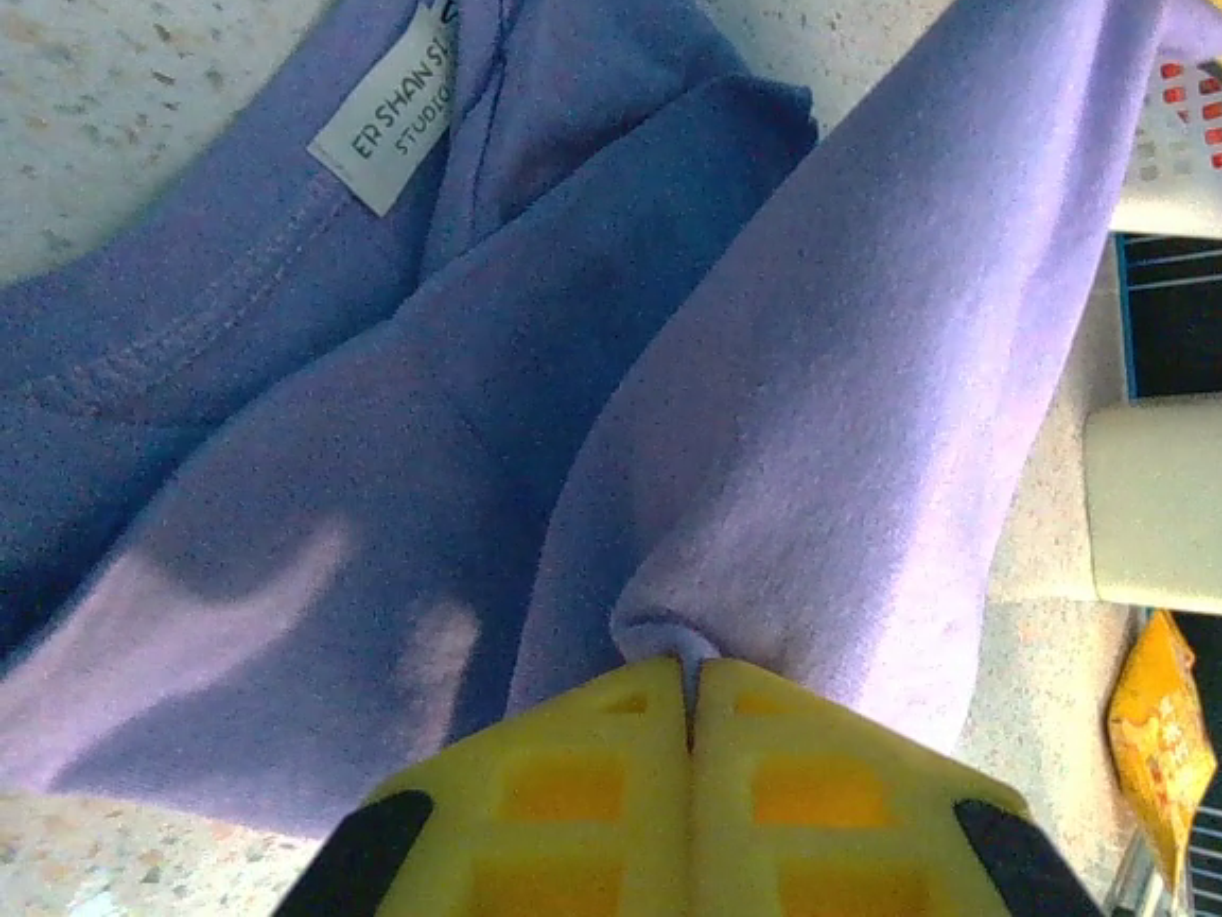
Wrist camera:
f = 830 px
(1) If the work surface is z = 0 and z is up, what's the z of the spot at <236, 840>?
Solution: Roughly 0.0 cm.
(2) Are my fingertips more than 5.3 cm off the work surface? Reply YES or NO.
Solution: YES.
